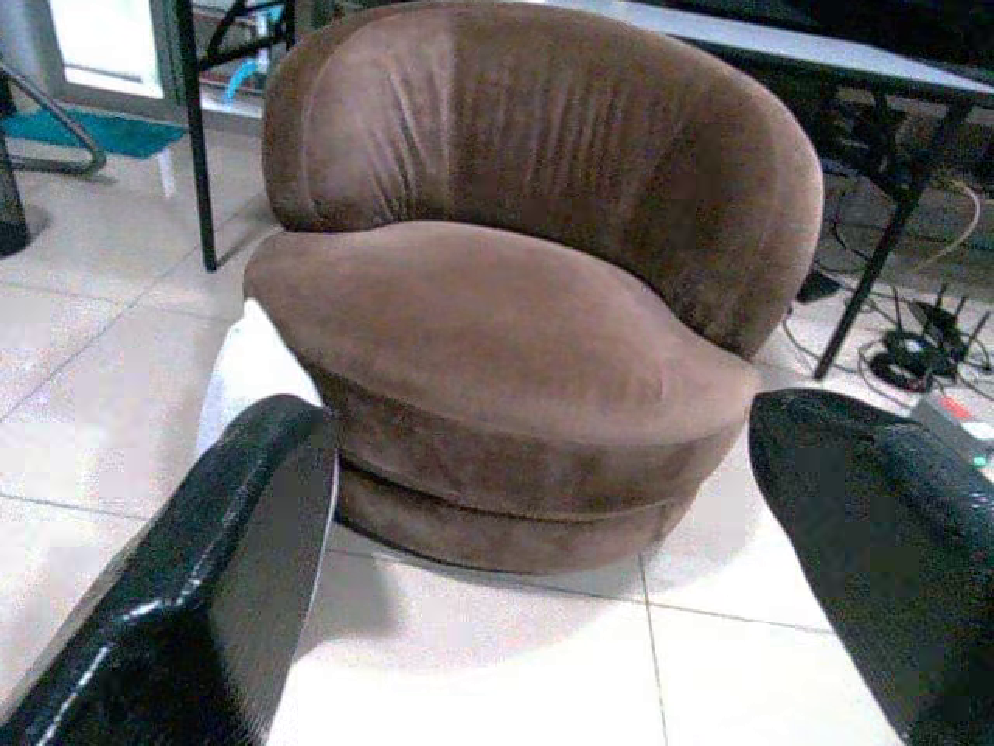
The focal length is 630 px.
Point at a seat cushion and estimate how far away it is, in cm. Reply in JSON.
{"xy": [505, 373], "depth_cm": 74.8}
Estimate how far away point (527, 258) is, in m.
0.98
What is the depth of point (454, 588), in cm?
93.6
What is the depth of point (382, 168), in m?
1.02
